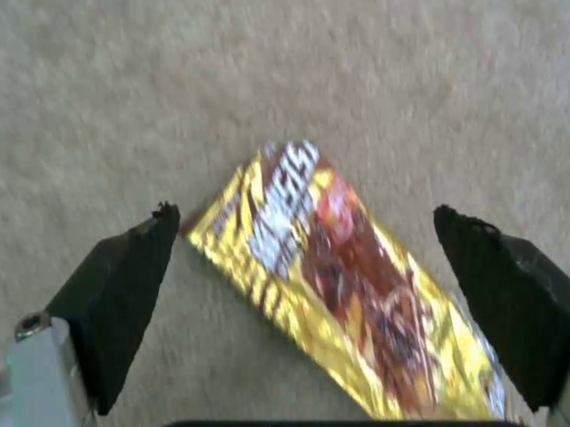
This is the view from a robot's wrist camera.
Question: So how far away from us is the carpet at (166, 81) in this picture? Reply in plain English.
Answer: The estimated depth of the carpet at (166, 81) from the camera is 15.8 cm.

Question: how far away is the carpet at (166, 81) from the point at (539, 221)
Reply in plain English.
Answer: Taking depth into account, the point at (539, 221) and the carpet at (166, 81) are 22.2 cm apart.

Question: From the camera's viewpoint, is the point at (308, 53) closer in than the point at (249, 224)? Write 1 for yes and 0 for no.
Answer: 0

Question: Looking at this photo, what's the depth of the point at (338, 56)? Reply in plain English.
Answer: The distance from the camera to the point at (338, 56) is 18.4 cm.

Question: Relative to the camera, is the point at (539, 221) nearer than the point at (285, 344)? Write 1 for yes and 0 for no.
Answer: 0

